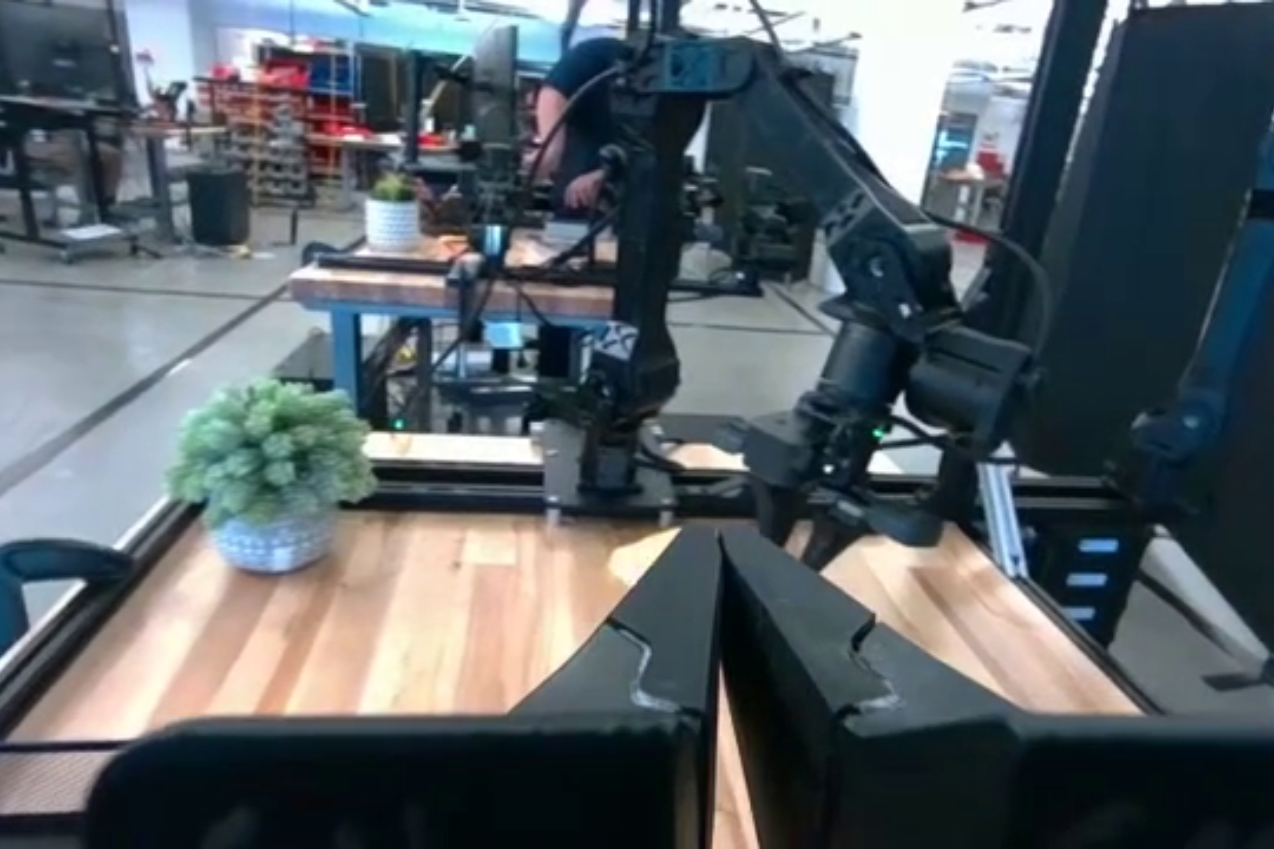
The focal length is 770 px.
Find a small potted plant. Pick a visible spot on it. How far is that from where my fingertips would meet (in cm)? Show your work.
Where the fingertips would meet: pixel (731, 565), depth ≈ 11.0 cm
Small potted plant: pixel (270, 463), depth ≈ 56.3 cm
Ahead = object depth - fingertip depth = 56.3 - 11.0 = 45.3 cm
Right of the fingertips ≈ -29.9 cm
Down from the fingertips ≈ 0.5 cm
Distance = sqrt(ahead^2 + right^2 + down^2) = sqrt(45.3^2 + (-29.9)^2 + 0.5^2) = 54.3 cm
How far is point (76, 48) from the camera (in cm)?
463.5
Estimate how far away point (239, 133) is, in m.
5.064
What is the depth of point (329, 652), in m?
0.534
